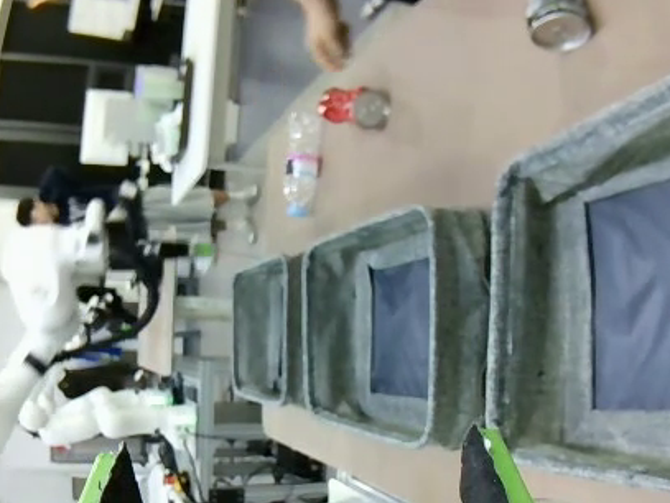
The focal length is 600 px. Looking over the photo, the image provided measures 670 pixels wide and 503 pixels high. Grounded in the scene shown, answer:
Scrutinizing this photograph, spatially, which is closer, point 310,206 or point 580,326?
point 580,326

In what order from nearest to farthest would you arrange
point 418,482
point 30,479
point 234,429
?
point 418,482, point 234,429, point 30,479

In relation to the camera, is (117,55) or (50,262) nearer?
(50,262)

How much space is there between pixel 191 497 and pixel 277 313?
5.206 feet

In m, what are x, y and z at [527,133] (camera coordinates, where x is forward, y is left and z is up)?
(0.524, -0.176, 0.108)

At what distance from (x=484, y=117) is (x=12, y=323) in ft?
19.666

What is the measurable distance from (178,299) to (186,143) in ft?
2.124

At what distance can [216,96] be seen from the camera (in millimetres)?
1905

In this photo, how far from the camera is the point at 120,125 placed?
3.594 m

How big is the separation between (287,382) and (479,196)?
385mm

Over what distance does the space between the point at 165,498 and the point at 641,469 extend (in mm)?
2545

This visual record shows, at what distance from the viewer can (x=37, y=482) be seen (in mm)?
4591

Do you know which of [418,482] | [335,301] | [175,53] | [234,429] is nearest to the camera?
[418,482]

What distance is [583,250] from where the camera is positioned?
44.1cm

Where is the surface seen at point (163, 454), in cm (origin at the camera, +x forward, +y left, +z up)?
(253.5, 76.8, -91.6)

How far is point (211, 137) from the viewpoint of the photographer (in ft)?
6.138

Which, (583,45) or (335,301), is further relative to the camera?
(335,301)

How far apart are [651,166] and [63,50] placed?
5785 millimetres

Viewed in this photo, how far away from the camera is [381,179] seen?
2.555 feet

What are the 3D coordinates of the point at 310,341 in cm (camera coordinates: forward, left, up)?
(75.0, 3.0, -11.2)

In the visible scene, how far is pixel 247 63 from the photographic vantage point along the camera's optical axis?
4.385 meters

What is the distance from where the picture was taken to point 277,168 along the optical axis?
3.838ft

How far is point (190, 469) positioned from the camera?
7.383ft
